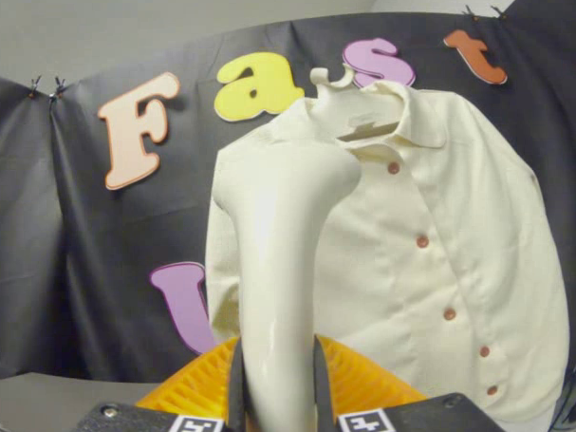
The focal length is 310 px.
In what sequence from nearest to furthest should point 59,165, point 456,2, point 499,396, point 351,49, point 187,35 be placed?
point 499,396
point 59,165
point 351,49
point 456,2
point 187,35

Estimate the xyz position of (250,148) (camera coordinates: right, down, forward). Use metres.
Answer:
(-0.047, -0.096, 0.376)

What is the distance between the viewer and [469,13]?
2.769ft

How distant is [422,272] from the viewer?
30.5 cm

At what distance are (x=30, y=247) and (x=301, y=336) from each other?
2.432 ft

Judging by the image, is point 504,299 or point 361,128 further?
point 361,128

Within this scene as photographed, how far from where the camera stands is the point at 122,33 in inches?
49.29

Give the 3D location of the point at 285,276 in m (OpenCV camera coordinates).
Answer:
(-0.001, 0.030, 0.133)

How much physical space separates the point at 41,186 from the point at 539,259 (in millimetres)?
1041

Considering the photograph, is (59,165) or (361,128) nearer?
(361,128)

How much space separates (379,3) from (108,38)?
6.517 feet

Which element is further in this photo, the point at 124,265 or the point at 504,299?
the point at 124,265

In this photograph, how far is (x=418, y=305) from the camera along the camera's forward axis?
11.56 inches

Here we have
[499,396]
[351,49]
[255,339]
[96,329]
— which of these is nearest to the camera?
[255,339]

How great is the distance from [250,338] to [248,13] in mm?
2259

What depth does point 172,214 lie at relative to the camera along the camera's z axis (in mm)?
679

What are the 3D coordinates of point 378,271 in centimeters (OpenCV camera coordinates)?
(9.4, 6.6, 31.1)

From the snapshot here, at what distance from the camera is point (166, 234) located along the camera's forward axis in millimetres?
674

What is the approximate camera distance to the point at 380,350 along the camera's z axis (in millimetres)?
280

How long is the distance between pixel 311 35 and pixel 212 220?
80.8 centimetres

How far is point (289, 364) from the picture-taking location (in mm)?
113

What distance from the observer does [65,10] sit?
3.051 ft

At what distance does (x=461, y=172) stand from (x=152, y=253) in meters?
0.65
